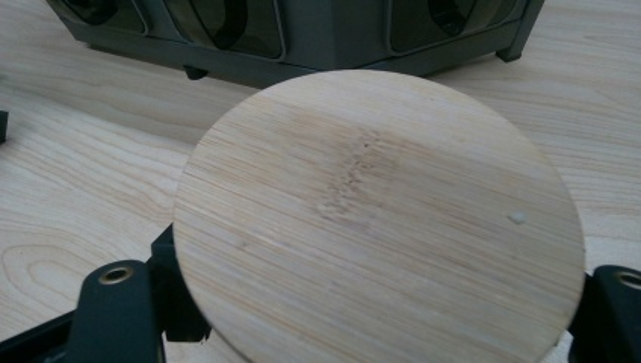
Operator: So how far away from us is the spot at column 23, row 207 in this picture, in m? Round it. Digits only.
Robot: 0.19
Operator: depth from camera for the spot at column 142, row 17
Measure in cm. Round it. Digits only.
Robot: 22
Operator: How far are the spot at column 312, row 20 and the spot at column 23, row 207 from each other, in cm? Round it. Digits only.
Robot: 20
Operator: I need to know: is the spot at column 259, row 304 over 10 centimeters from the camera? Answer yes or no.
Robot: no
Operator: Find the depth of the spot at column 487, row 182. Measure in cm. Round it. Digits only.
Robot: 8
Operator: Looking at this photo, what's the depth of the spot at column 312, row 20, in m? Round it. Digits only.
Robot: 0.17
